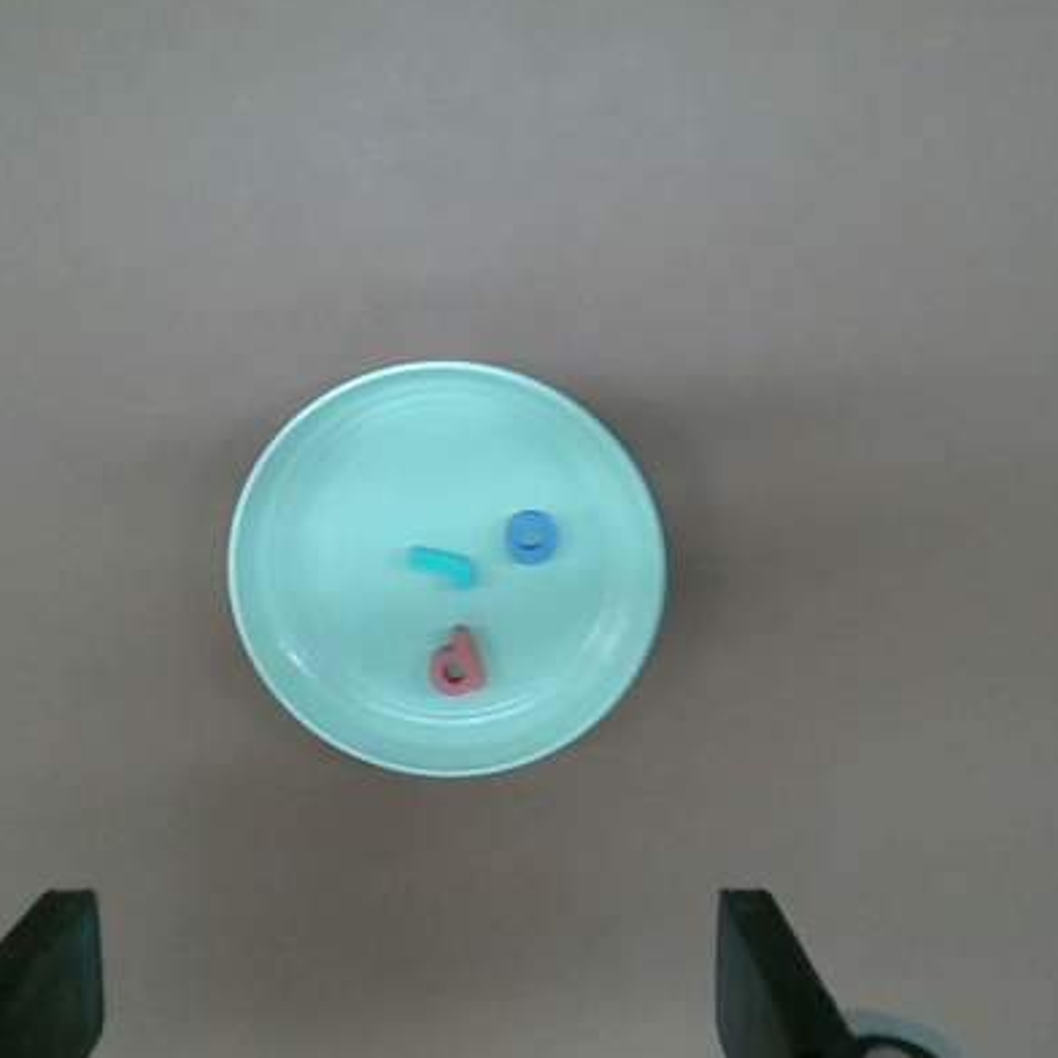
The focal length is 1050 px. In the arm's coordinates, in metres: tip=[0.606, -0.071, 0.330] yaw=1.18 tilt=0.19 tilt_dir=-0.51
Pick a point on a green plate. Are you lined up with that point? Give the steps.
Green plate: pixel (425, 457)
Going straight down, the gripper lands at: (470, 457)
Error right in the picture ~ -0.022 m
Error up in the picture ~ 0.001 m
Picture right, in the arm's axes = (cos(yaw), sin(yaw)) = (cos(1.18), sin(1.18)) = (0.381, 0.925)
Picture up, in the arm's axes = (-sin(yaw), cos(yaw)) = (-0.925, 0.381)
Move = error right * picture right + error up * picture up = -0.022 * (0.381, 0.925) + 0.001 * (-0.925, 0.381) = (-0.009, -0.020) m
Goal = tip + move = (0.606, -0.071) + (-0.009, -0.020) = (0.597, -0.091) m
Length of the move = sqrt((-0.009)**2 + (-0.020)**2) = 0.022 m
Lined up (within 0.02 m)? 0.022 >= 0.02, so no
